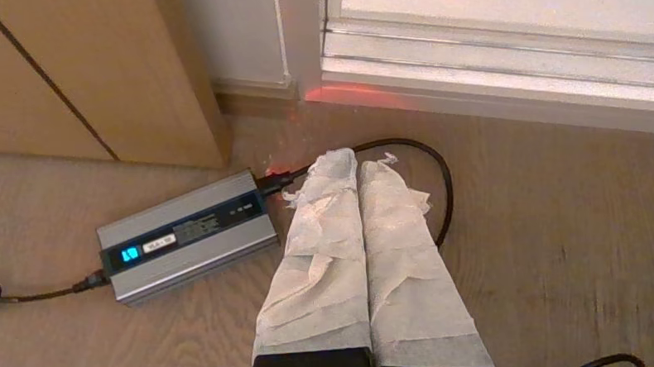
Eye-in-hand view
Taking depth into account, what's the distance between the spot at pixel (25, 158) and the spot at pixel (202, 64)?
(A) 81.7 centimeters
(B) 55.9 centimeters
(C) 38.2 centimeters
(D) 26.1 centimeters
(C)
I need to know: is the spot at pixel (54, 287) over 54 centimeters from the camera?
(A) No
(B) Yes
(B)
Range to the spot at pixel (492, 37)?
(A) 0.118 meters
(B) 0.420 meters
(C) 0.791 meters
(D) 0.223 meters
(C)
